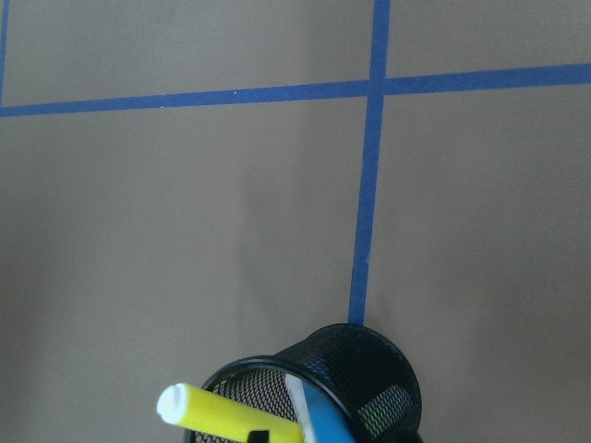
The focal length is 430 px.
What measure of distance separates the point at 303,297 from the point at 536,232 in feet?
0.452

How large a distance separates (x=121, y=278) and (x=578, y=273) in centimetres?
31.4

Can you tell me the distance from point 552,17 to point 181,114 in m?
0.244

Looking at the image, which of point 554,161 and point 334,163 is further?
point 334,163

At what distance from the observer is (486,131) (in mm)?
227

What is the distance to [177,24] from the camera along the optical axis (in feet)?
1.080

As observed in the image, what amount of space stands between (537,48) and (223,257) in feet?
0.740

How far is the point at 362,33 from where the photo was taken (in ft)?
0.854

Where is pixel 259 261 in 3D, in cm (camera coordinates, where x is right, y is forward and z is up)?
(-2.4, 28.9, -2.8)

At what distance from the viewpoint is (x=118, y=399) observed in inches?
13.58

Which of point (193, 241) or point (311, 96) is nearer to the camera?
point (311, 96)

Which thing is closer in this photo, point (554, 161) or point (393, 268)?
point (554, 161)

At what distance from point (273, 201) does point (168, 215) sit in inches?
3.68

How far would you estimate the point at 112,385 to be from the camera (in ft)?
1.144

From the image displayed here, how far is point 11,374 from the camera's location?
41.2cm

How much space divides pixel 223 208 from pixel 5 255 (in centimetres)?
27.0

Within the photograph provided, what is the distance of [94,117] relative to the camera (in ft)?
1.212

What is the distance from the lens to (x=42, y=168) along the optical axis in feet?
1.311

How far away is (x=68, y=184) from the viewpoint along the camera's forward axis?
382mm

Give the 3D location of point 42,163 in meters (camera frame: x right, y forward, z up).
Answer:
(-0.238, 0.400, 0.053)

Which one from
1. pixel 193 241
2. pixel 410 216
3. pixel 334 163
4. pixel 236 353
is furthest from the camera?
pixel 193 241

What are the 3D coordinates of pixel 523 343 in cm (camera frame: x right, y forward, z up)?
(11.6, 21.7, -6.3)

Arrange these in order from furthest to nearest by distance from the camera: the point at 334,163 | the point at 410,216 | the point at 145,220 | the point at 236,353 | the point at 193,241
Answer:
1. the point at 145,220
2. the point at 193,241
3. the point at 236,353
4. the point at 334,163
5. the point at 410,216
